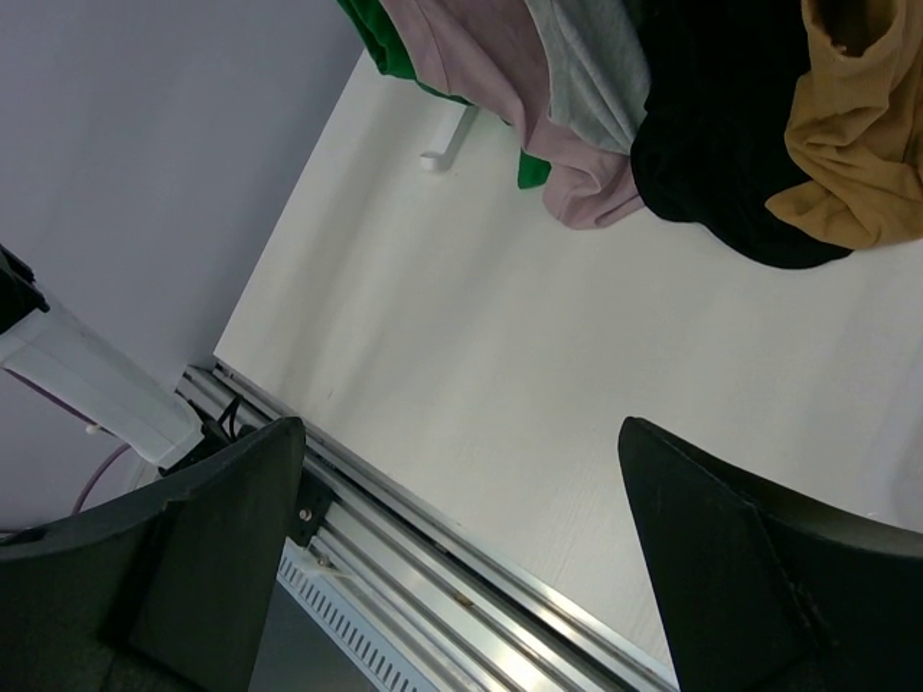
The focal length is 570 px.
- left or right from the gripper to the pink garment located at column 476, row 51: right
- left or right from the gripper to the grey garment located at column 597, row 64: right
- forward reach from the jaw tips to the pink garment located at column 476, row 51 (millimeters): 408
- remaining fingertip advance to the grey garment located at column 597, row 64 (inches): 13.3
